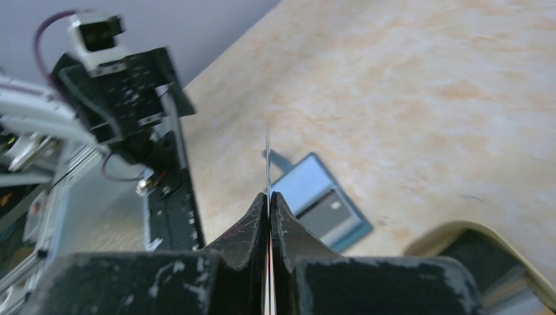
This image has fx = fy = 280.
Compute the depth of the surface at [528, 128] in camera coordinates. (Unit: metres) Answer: 0.315 metres from the camera.
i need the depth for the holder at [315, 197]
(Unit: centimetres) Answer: Roughly 40.8 centimetres.
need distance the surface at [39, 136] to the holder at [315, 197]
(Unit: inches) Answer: ~56.4 inches
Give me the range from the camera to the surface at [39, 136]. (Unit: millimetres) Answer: Close to 1267 millimetres.
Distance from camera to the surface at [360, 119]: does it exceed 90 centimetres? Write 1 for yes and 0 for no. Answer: 0
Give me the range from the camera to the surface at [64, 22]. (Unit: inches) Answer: About 26.6 inches.
